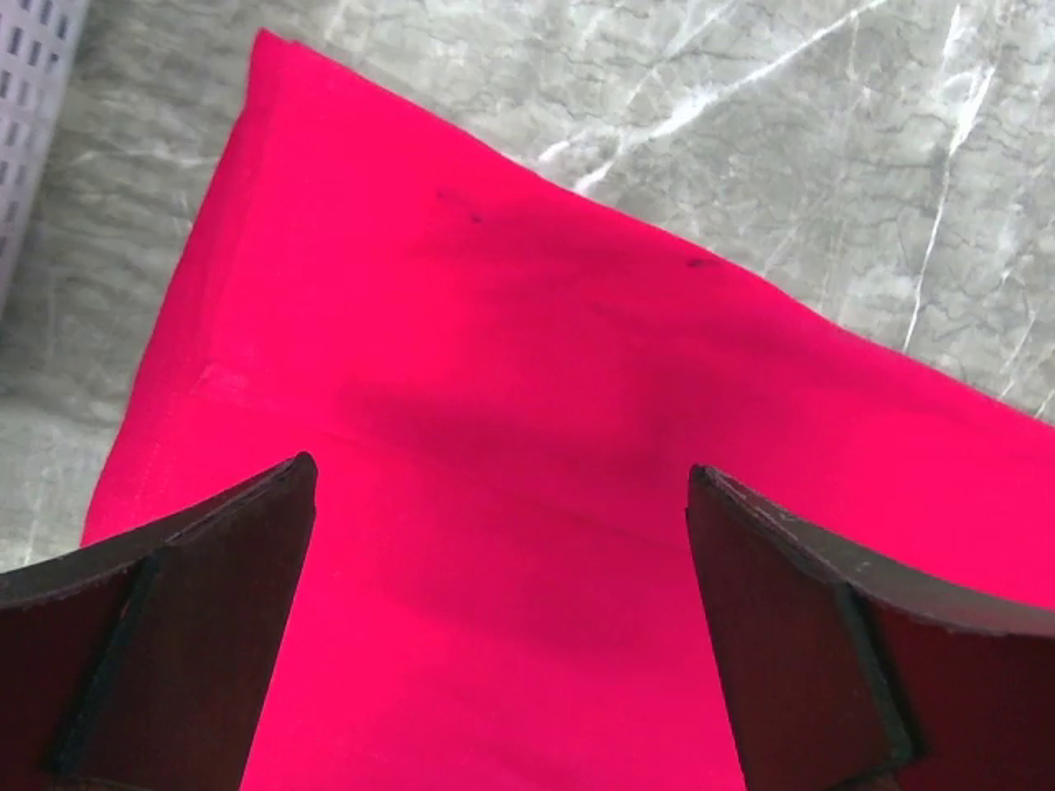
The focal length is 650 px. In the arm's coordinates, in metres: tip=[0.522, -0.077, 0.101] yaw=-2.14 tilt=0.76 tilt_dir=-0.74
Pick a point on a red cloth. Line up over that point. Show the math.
Red cloth: pixel (503, 363)
Going straight down, the gripper lands at: (475, 420)
Gap right in the picture ≈ 0.010 m
Gap up in the picture ≈ 0.020 m
Picture right, in the arm's axes = (cos(yaw), sin(yaw)) = (cos(-2.14), sin(-2.14)) = (-0.539, -0.842)
Picture up, in the arm's axes = (-sin(yaw), cos(yaw)) = (0.842, -0.539)
Move = gap right * picture right + gap up * picture up = 0.010 * (-0.539, -0.842) + 0.020 * (0.842, -0.539) = (0.011, -0.019) m
Goal = tip + move = (0.522, -0.077) + (0.011, -0.019) = (0.533, -0.096) m
Distance to move = sqrt(0.011^2 + (-0.019)^2) = 0.022 m
Lined up already (within 0.02 m)? 0.022 >= 0.02, so no
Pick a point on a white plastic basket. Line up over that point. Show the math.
White plastic basket: pixel (38, 28)
Going straight down, the gripper lands at: (475, 420)
Gap right in the picture ≈ -0.118 m
Gap up in the picture ≈ 0.112 m
Picture right, in the arm's axes = (cos(yaw), sin(yaw)) = (cos(-2.14), sin(-2.14)) = (-0.539, -0.842)
Picture up, in the arm's axes = (-sin(yaw), cos(yaw)) = (0.842, -0.539)
Move = gap right * picture right + gap up * picture up = -0.118 * (-0.539, -0.842) + 0.112 * (0.842, -0.539) = (0.158, 0.039) m
Goal = tip + move = (0.522, -0.077) + (0.158, 0.039) = (0.680, -0.038) m
Distance to move = sqrt(0.158^2 + 0.039^2) = 0.163 m
Lined up already (within 0.02 m)? 0.163 >= 0.02, so no
